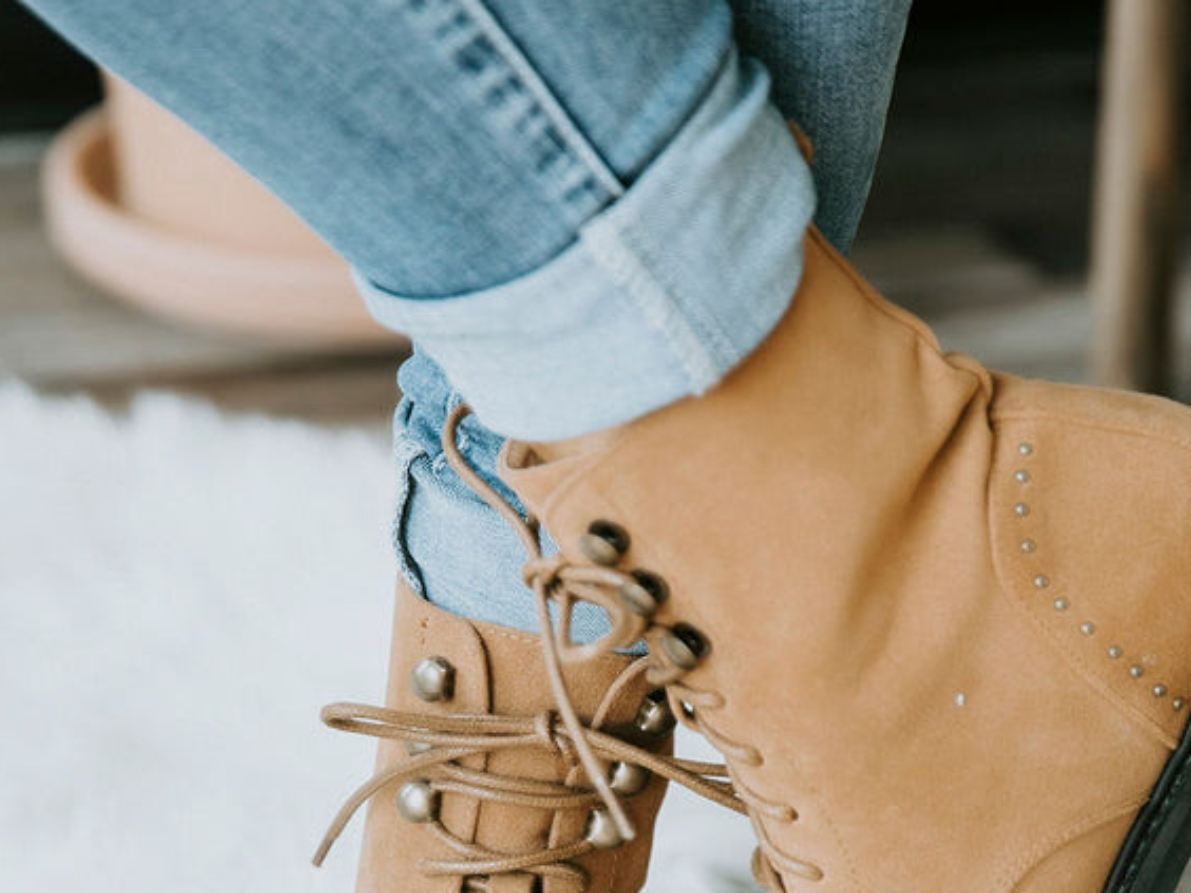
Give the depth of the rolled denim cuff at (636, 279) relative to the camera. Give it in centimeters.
Looks like 75.8 cm.
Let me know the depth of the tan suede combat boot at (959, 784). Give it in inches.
It's about 33.5 in away.
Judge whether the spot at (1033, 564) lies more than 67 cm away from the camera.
yes
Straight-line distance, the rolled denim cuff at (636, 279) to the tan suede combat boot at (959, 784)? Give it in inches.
~6.6 in
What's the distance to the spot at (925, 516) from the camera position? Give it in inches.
The camera is 32.8 in from the spot at (925, 516).
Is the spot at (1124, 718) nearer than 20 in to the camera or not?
no
